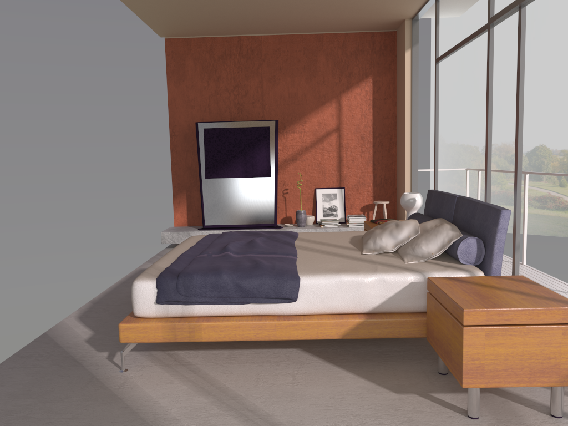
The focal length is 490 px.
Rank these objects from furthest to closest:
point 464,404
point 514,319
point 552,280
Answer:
point 552,280 > point 464,404 > point 514,319

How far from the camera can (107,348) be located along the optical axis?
3.44 m

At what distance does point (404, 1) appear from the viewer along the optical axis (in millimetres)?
6005

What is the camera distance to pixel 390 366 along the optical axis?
119 inches

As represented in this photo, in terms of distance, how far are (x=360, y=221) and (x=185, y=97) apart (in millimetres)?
3251

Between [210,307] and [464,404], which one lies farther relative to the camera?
[210,307]

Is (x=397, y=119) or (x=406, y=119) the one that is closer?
(x=406, y=119)

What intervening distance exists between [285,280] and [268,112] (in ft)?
16.2

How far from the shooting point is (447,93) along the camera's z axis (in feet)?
77.2

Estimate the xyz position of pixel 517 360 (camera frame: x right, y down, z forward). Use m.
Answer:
(1.10, 0.69, 2.32)

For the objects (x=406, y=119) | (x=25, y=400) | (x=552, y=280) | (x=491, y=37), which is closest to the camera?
(x=25, y=400)

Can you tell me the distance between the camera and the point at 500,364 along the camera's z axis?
232 cm

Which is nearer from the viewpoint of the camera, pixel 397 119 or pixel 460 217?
pixel 460 217

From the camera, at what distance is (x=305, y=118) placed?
7.52 meters

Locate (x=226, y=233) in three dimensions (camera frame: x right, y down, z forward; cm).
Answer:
(-53, 19, 451)

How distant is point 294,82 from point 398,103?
1.60m

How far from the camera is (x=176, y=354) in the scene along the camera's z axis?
130 inches

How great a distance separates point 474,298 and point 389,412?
0.72 meters

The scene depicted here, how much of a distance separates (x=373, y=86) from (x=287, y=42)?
4.76ft

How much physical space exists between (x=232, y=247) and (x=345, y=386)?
1.42m

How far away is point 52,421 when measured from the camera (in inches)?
97.6

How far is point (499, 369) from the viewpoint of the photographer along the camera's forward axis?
91.6 inches

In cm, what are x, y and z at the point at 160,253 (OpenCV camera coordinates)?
(-175, 58, 695)
